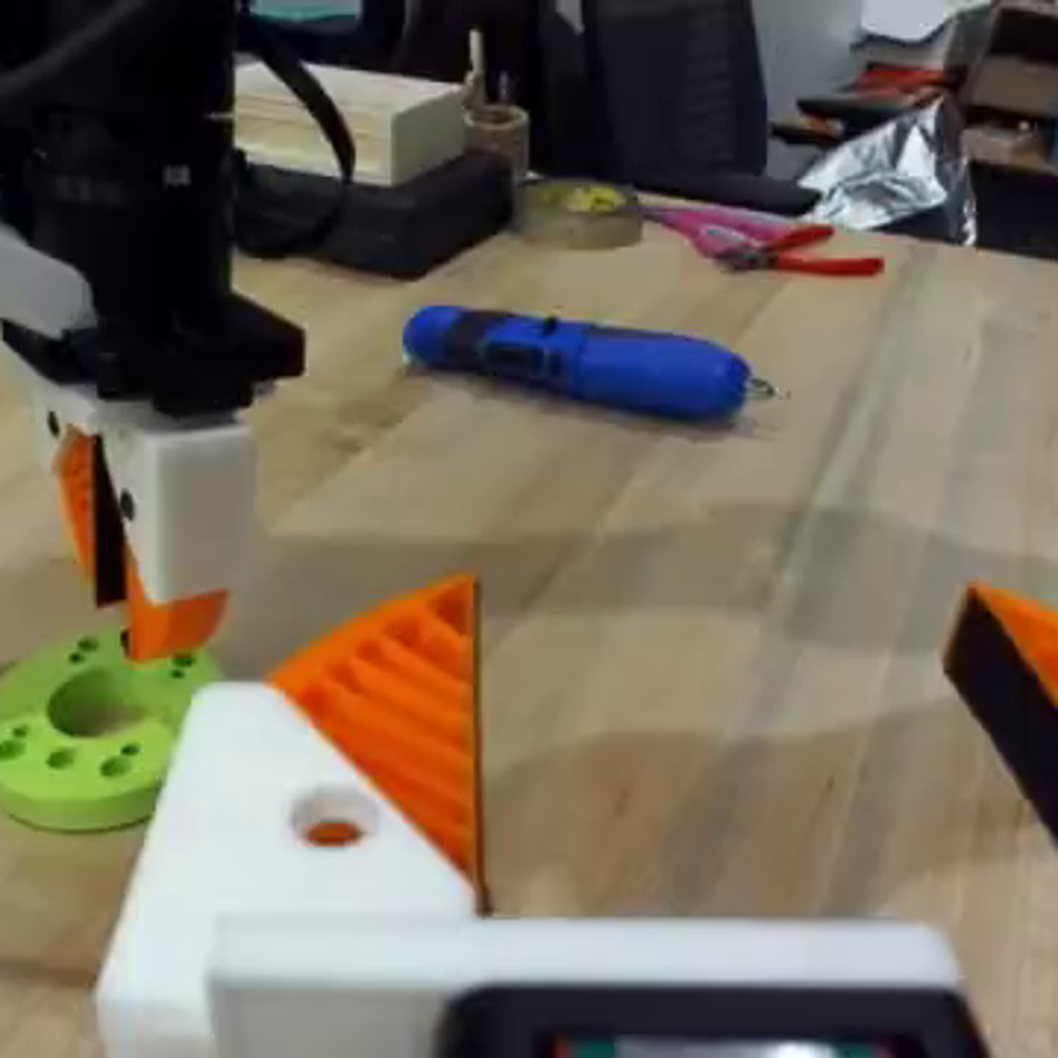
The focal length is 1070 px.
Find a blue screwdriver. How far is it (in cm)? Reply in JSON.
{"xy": [671, 377], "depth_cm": 59.1}
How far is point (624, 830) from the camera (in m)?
0.365
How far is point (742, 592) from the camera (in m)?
0.479
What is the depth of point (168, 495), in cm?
31.1
